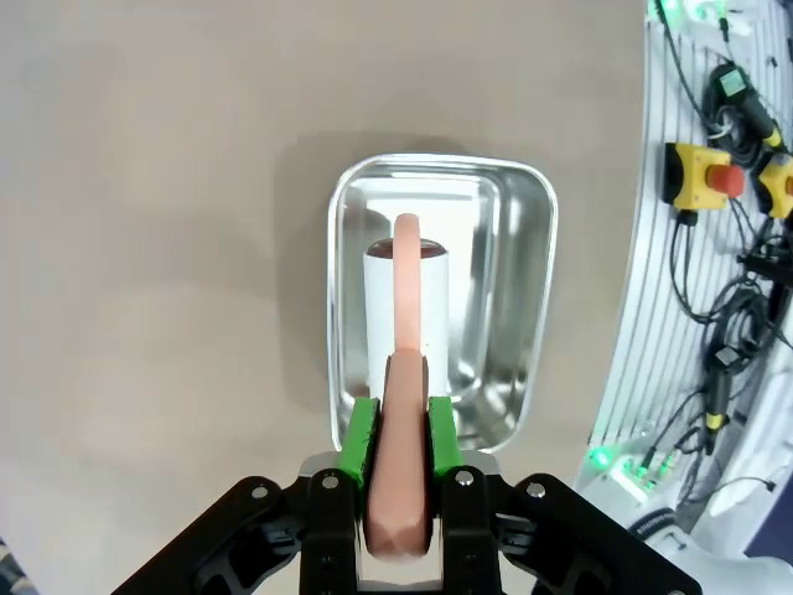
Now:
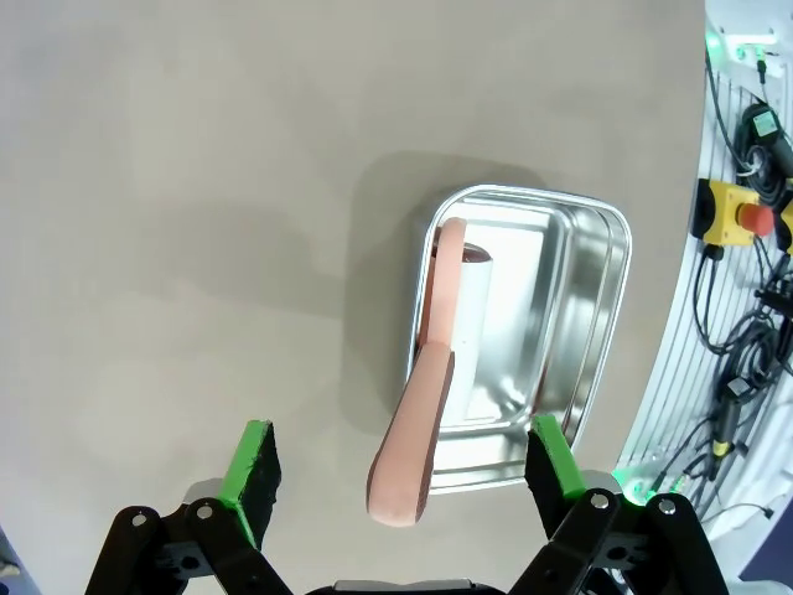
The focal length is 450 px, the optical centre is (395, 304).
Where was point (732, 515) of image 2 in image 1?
[734, 489]
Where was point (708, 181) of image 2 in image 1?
[675, 145]
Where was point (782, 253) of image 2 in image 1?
[765, 217]
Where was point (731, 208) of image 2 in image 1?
[700, 171]
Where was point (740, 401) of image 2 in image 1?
[730, 371]
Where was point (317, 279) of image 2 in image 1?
[247, 264]
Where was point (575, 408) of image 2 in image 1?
[518, 382]
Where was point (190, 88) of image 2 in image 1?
[118, 97]
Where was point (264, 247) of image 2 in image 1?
[195, 237]
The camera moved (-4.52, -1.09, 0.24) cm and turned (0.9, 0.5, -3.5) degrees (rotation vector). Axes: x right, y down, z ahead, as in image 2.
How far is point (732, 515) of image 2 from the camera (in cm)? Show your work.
In image 1: (734, 489)
Lens distortion: too large to triangulate
Estimated depth ≈ 73.9 cm
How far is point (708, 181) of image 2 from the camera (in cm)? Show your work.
In image 1: (675, 145)
Lens distortion: too large to triangulate
Estimated depth ≈ 45.8 cm
